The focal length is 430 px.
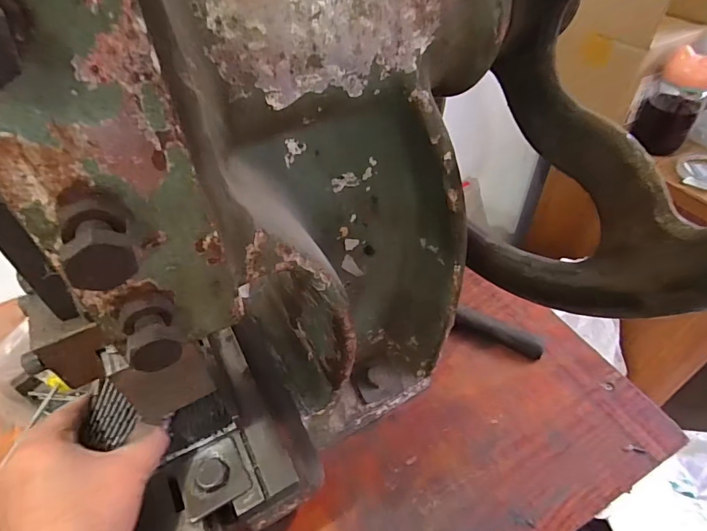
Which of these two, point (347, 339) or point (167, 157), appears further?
point (347, 339)

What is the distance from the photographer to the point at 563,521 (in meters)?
0.34

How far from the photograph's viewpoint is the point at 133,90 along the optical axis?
0.379ft

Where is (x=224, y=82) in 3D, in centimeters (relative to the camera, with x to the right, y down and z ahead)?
(-5.1, -7.3, 17.1)

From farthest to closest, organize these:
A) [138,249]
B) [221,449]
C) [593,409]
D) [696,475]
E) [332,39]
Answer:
[696,475], [593,409], [221,449], [332,39], [138,249]

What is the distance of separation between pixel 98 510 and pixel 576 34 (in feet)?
2.80

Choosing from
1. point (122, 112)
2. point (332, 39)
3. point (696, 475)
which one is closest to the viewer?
point (122, 112)

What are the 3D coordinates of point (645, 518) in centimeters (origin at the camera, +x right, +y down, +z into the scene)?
(49.1, 42.4, 73.2)

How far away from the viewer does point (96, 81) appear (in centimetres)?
11.0

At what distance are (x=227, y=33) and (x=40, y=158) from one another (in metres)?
0.09

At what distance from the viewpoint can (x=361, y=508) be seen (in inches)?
14.12

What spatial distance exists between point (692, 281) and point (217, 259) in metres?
0.22

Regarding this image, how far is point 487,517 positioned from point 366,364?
0.16 m

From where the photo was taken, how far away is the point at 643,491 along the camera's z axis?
79.0cm

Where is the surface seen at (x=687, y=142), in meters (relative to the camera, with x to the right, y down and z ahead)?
(0.552, -0.203, 0.714)

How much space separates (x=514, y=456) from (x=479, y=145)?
563 millimetres

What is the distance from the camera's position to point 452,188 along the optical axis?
27.8cm

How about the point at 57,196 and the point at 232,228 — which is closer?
the point at 57,196

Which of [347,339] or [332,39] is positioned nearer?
[332,39]

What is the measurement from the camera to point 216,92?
0.564 ft

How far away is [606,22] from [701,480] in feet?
2.84

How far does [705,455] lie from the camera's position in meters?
0.89

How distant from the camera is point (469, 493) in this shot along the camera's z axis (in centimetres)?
36.1
